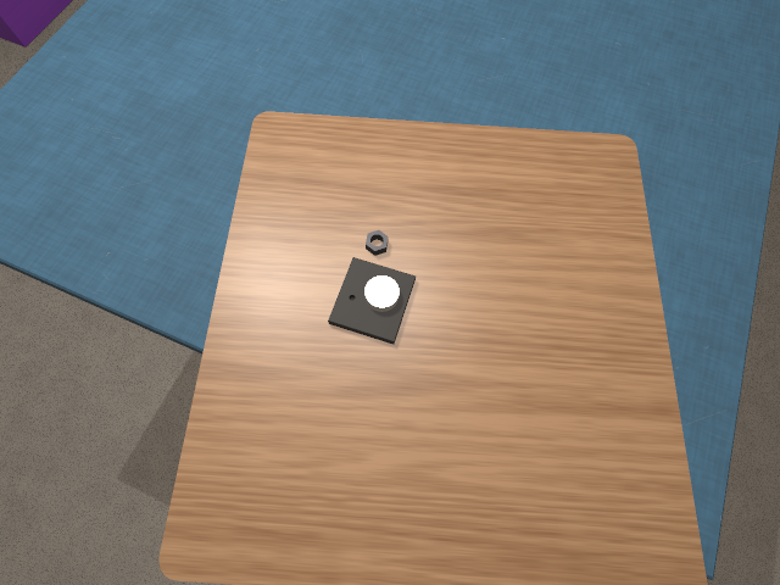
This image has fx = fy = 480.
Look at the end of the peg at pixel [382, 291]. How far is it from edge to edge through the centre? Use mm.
30
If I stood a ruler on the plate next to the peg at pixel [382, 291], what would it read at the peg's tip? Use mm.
10
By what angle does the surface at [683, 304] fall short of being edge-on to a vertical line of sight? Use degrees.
90
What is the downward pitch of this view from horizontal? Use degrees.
68
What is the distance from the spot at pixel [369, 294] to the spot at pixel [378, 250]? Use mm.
48
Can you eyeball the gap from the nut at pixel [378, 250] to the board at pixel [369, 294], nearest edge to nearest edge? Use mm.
11
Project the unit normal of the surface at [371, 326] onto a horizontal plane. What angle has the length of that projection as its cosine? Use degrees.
89
